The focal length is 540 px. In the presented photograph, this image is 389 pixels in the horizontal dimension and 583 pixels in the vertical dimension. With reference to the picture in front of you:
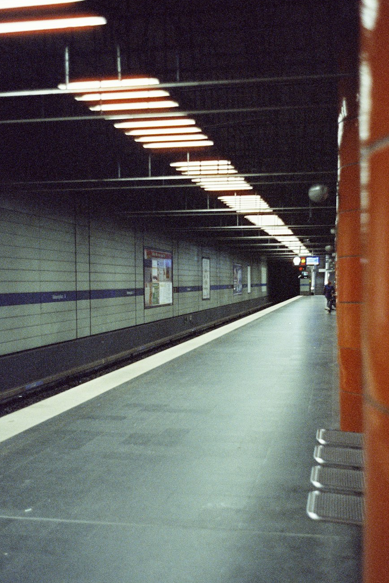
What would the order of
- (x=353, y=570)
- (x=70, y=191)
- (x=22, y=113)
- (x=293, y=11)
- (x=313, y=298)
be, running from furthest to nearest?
(x=313, y=298), (x=70, y=191), (x=22, y=113), (x=293, y=11), (x=353, y=570)

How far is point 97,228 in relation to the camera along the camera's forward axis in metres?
13.9

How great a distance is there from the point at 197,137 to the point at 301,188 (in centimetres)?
610

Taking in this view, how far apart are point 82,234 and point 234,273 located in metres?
20.3

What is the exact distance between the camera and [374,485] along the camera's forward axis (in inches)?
48.8

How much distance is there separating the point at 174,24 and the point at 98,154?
4.23 metres

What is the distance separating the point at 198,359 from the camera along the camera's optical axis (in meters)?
10.1

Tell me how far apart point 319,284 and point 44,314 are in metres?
58.6

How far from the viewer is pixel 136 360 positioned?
15.5 metres

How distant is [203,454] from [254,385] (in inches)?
125

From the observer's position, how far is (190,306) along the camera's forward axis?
22695 millimetres

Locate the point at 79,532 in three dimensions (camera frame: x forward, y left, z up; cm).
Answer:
(303, 65, -137)

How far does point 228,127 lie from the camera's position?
9044mm

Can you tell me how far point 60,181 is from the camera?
9620 mm

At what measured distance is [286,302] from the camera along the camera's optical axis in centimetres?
3923

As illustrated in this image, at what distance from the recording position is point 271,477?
12.7 feet

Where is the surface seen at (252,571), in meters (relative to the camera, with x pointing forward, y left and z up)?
(2.61, -0.28, -1.37)

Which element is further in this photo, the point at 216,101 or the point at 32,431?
the point at 216,101

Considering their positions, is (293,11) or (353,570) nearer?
(353,570)

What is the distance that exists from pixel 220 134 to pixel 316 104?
11.5 ft

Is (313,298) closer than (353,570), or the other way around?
(353,570)

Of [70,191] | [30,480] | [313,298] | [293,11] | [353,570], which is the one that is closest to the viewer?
[353,570]

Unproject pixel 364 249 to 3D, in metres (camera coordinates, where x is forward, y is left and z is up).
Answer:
(1.26, -0.39, 0.10)
